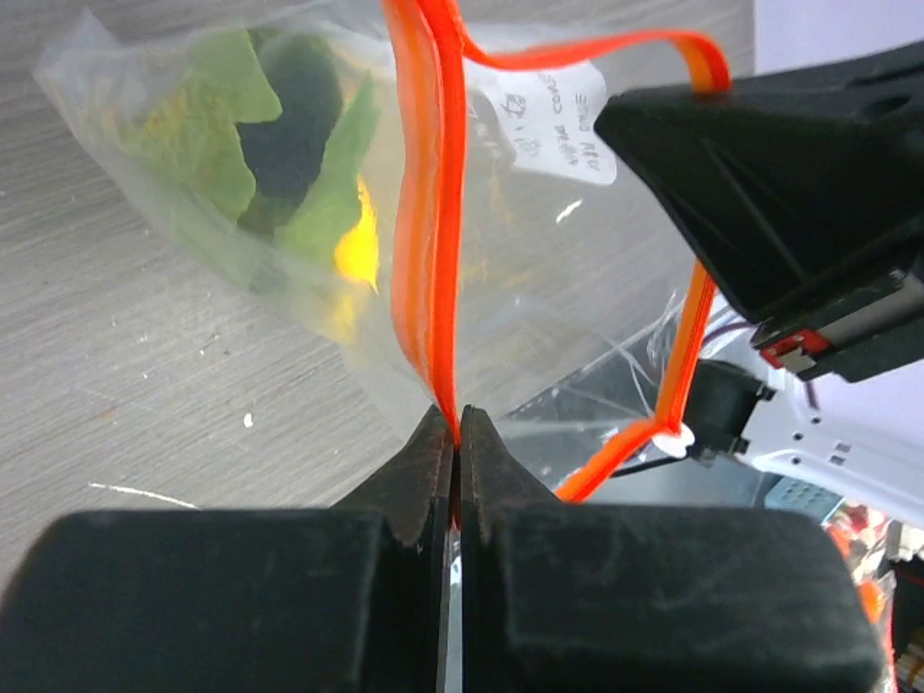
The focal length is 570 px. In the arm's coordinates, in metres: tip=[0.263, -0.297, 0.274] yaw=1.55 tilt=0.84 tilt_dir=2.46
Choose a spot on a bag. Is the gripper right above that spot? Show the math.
Bag: at (315, 145)
Where the gripper would land: (228, 288)
Error right in the picture: about 0.061 m
Error up in the picture: about 0.088 m
Picture right, in the arm's axes = (cos(yaw), sin(yaw)) = (cos(1.55), sin(1.55)) = (0.021, 1.000)
Picture up, in the arm's axes = (-sin(yaw), cos(yaw)) = (-1.000, 0.021)
Move = error right * picture right + error up * picture up = 0.061 * (0.021, 1.000) + 0.088 * (-1.000, 0.021) = (-0.087, 0.063) m
New position = tip + move = (0.263, -0.297) + (-0.087, 0.063) = (0.176, -0.234) m
Length of the move = sqrt((-0.087)^2 + 0.063^2) = 0.107 m
Lined up (within 0.02 m)? 0.107 >= 0.02, so no
